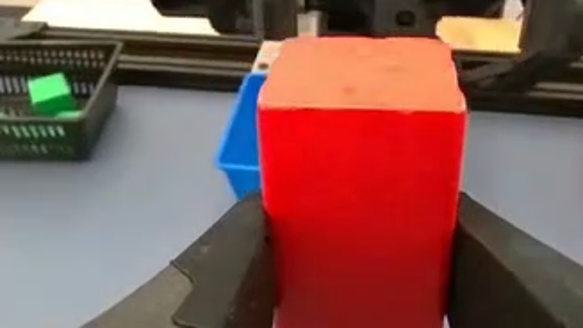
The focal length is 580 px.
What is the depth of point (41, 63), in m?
0.512
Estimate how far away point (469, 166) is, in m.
0.443
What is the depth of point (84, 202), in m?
0.420
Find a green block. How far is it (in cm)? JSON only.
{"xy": [52, 95], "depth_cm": 47.0}
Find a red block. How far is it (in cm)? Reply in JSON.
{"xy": [361, 120], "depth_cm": 8.2}
